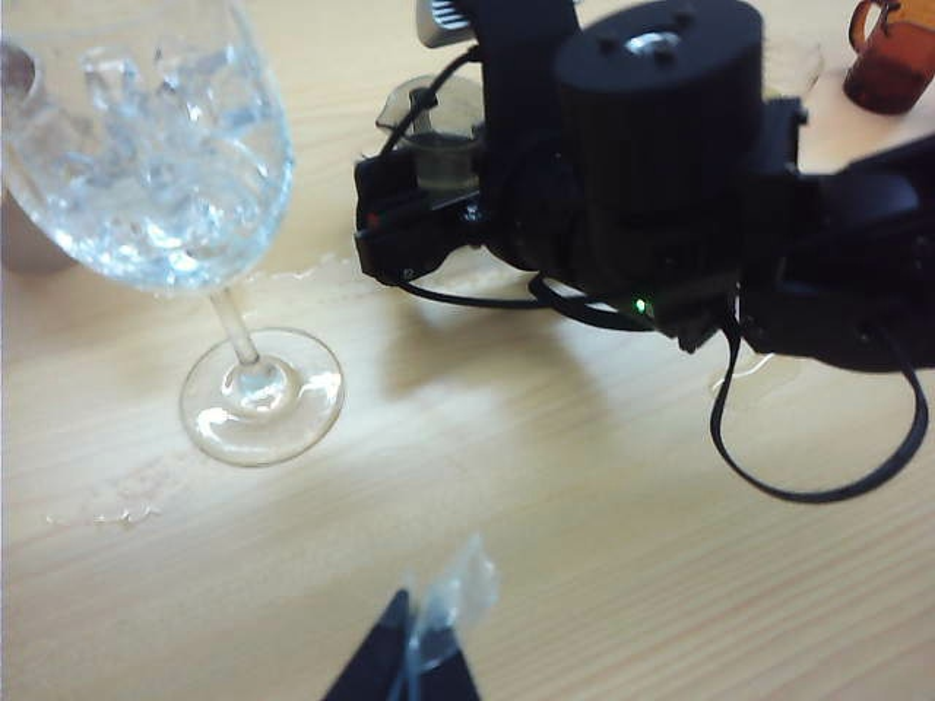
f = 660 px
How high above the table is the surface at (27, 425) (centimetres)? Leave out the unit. 0.0
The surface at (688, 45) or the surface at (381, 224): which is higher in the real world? surface at (688, 45)
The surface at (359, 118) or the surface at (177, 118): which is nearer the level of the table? surface at (359, 118)
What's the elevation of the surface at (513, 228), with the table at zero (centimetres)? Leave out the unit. 7.3
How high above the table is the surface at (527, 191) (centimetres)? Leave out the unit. 9.1
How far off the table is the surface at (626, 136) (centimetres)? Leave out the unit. 15.7
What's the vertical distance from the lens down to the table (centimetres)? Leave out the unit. 27.9
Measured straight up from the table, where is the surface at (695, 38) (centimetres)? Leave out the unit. 17.7
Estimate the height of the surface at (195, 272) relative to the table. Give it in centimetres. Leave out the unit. 12.7
